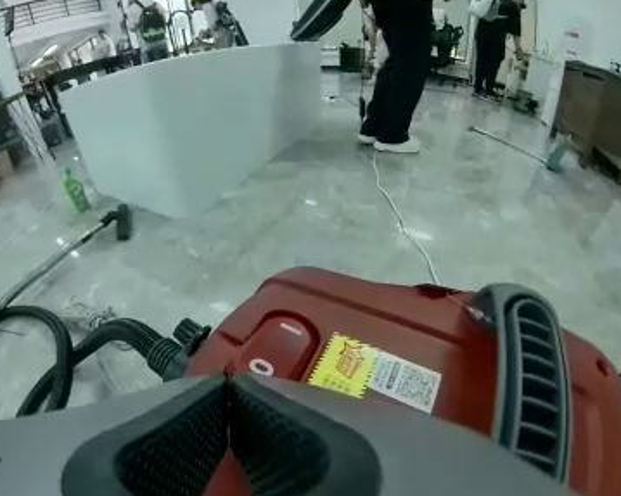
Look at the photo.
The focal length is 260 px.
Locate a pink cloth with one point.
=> I don't see any pink cloth in this image.
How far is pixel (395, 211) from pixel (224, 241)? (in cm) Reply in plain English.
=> About 63.2 cm.
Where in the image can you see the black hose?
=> (63, 360)
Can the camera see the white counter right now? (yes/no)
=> yes
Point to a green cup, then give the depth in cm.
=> I don't see any green cup in this image.
